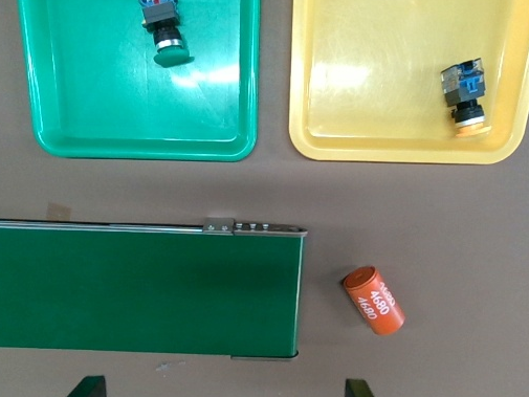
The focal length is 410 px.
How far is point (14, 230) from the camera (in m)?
0.44
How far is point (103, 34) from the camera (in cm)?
44.9
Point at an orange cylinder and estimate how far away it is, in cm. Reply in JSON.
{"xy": [366, 287], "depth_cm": 49.4}
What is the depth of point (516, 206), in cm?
50.2
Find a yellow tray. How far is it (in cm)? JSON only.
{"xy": [373, 48], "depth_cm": 45.1}
